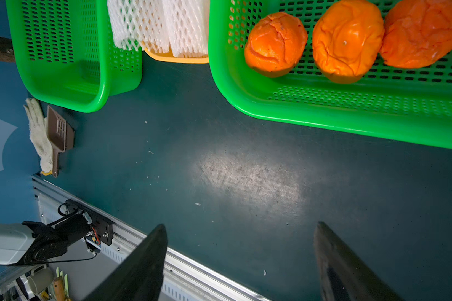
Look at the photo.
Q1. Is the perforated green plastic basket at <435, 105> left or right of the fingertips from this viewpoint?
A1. right

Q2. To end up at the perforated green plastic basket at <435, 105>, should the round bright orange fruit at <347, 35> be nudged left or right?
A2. right

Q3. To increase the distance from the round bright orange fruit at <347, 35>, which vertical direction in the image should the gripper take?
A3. down

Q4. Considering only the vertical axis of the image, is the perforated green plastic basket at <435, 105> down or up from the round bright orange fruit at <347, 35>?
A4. down

